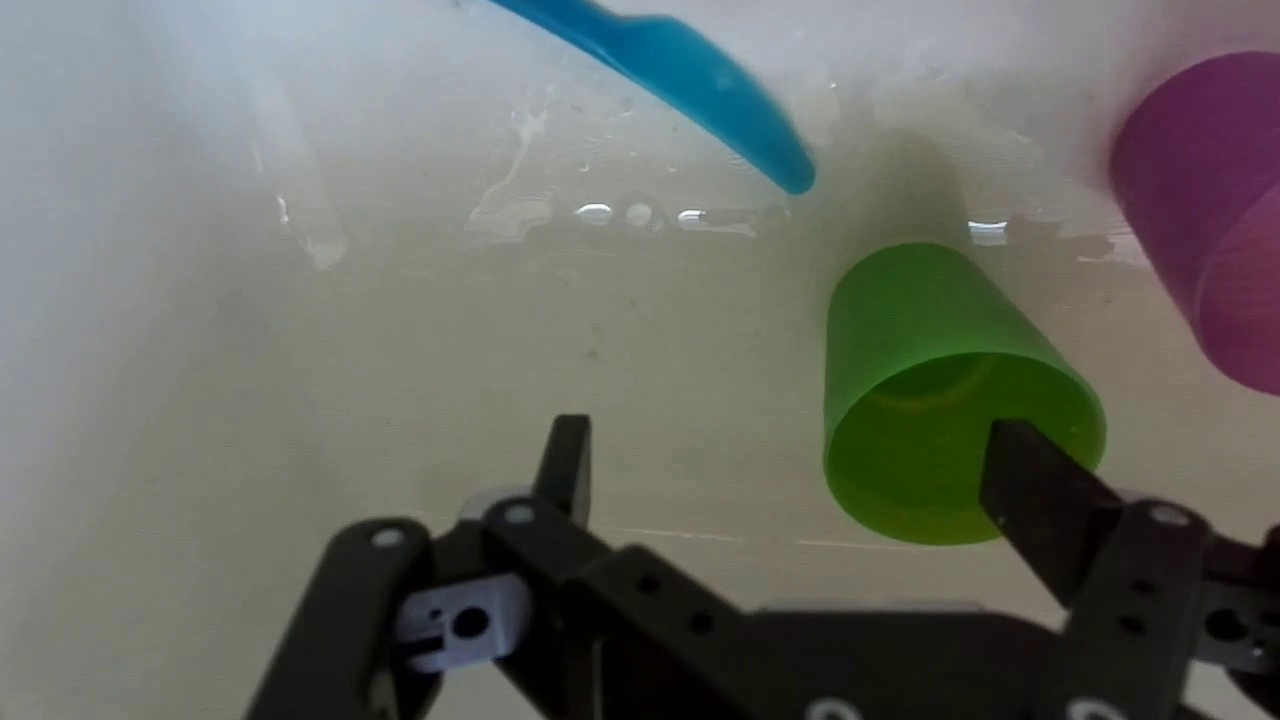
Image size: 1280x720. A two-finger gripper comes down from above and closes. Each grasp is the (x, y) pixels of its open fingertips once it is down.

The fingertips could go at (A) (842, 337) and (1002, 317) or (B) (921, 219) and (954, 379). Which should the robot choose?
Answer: B

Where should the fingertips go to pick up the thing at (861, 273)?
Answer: [[775, 374], [1061, 267]]

